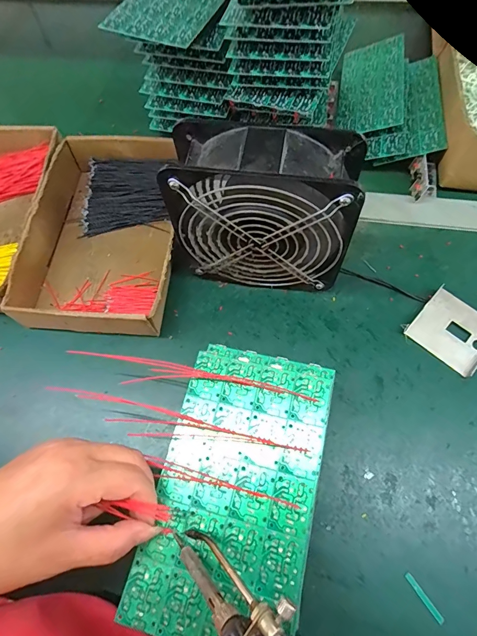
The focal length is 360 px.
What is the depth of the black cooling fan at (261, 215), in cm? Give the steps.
Edges: (161, 194), (364, 194)
Actual size ≈ 18.3 cm
Apparent size = 364 - 161 = 203 px
Depth = focal length * actual size / apparent size = 360 * 18.3 / 203 = 32.5 cm
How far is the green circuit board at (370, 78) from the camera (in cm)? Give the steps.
Edges: (370, 44), (370, 132)
Actual size ≈ 11.2 cm
Apparent size = 132 - 44 = 88 px
Depth = focal length * actual size / apparent size = 360 * 11.2 / 88 = 45.8 cm
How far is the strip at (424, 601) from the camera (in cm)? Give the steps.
Edges: (405, 573), (443, 624)
Actual size ≈ 4.7 cm
Apparent size = sqrt((443 - 405)^2 + (624 - 573)^2) = 64 px
Depth = focal length * actual size / apparent size = 360 * 4.7 / 64 = 26.4 cm
